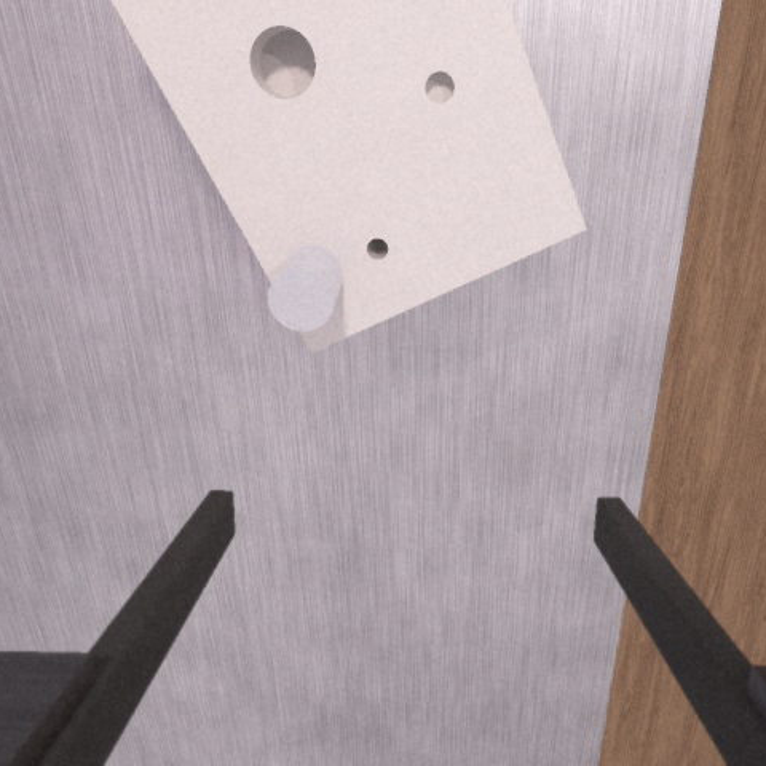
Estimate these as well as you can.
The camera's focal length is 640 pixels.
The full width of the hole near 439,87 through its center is 0.4 inches.
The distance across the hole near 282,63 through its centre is 0.8 inches.
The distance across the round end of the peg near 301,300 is 0.8 inches.
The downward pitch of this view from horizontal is 65°.
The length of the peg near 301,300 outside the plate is 1.2 inches.
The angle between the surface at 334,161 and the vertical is 90°.
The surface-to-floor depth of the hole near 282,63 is 0.7 inches.
